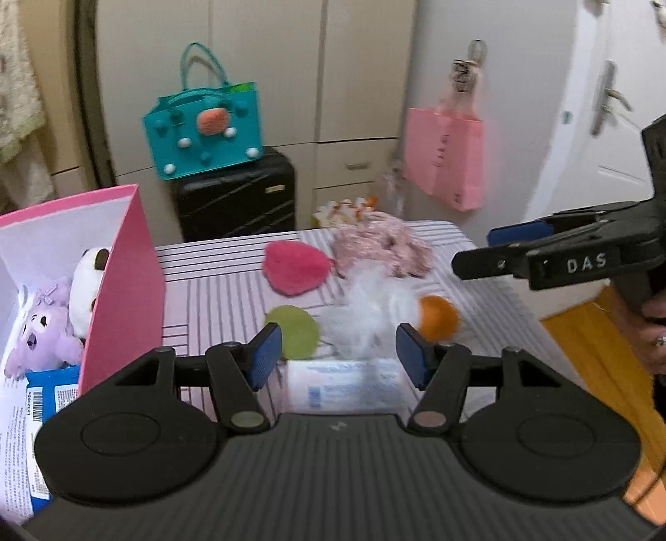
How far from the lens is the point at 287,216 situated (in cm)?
91.7

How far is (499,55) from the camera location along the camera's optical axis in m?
0.622

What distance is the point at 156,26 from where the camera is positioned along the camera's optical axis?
0.574 meters

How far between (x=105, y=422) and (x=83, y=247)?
25.7 centimetres

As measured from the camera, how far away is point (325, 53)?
84.7cm

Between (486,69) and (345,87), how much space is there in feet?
1.566

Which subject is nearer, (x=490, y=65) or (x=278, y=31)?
(x=490, y=65)

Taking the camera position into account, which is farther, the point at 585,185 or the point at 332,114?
the point at 332,114

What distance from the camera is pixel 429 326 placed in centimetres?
24.2

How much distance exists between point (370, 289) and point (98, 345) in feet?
0.616

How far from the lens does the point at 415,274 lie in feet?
1.059

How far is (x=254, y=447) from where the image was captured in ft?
0.162

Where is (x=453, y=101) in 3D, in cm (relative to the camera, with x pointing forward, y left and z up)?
(80.4, -34.7, 46.4)

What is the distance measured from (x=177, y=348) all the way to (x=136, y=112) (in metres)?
0.831

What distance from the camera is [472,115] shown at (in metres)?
0.751

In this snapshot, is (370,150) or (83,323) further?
(370,150)

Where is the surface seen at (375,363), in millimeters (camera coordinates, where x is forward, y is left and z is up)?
(209, -27, -75)

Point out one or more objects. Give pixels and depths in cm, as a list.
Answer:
- tissue pack (345,384): 19.6 cm
- green puff (296,333): 22.0 cm
